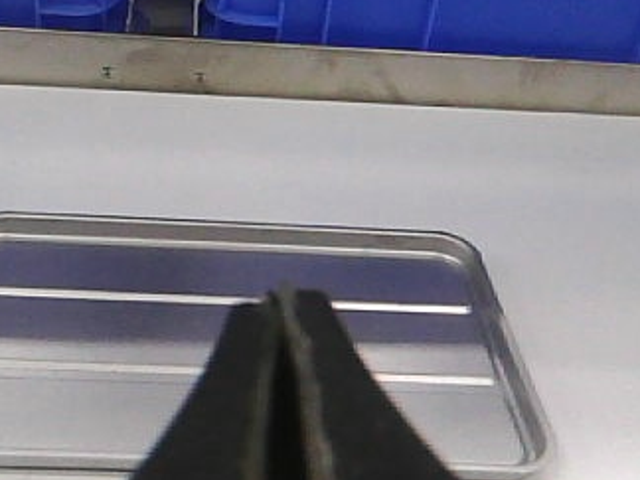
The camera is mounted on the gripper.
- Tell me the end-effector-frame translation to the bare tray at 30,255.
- 10.4 centimetres left, 13.8 centimetres down, 27.5 centimetres forward.
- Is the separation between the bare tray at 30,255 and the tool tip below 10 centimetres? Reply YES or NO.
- NO.
